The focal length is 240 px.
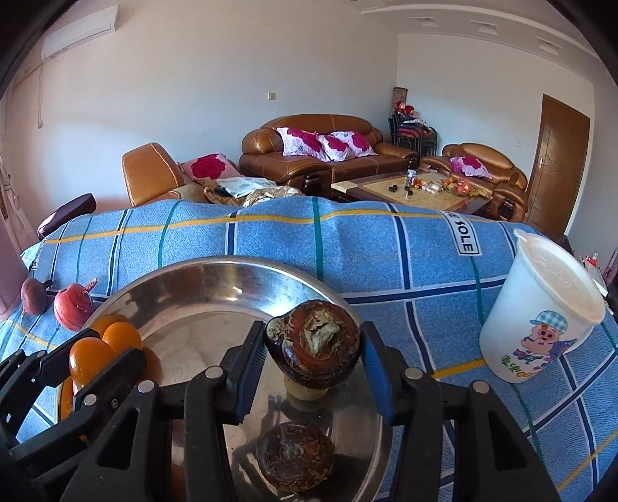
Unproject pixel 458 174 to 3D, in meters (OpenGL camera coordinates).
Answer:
(1.795, 1.118, -2.353)

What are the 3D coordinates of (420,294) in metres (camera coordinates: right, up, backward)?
(0.097, -0.026, -0.197)

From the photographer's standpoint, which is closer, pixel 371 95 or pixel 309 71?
pixel 309 71

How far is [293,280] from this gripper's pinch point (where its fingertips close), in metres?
0.056

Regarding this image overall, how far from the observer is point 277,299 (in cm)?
18.4

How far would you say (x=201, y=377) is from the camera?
71 mm

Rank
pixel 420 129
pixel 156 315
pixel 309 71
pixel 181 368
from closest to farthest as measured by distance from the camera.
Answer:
pixel 181 368, pixel 156 315, pixel 309 71, pixel 420 129

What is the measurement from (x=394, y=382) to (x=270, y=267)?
0.439ft

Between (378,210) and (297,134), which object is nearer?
(378,210)

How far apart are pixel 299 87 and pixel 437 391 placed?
3.142 meters

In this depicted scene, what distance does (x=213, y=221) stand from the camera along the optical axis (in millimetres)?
208

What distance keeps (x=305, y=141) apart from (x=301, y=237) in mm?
2184

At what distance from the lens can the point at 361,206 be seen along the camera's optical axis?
0.731ft

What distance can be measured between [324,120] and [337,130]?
8.13 inches

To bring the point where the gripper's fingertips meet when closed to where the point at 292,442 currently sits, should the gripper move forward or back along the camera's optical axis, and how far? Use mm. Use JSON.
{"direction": "back", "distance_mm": 37}

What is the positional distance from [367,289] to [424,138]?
379.9 centimetres

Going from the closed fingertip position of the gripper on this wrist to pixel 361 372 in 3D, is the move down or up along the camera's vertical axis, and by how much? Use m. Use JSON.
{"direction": "down", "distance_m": 0.025}

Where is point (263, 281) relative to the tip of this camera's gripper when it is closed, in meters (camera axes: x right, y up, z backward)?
(-0.040, 0.024, -0.057)

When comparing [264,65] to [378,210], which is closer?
[378,210]

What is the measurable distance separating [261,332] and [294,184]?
6.102ft

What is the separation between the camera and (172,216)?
0.215 meters

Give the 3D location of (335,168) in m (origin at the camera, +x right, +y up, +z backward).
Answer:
(0.215, 0.890, -2.030)

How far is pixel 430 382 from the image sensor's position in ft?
0.222

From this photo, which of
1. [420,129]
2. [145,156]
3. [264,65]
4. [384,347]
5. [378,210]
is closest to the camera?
[384,347]

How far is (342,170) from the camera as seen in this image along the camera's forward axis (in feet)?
6.770

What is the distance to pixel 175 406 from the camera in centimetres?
6.1

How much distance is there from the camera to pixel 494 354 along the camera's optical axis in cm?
13.9
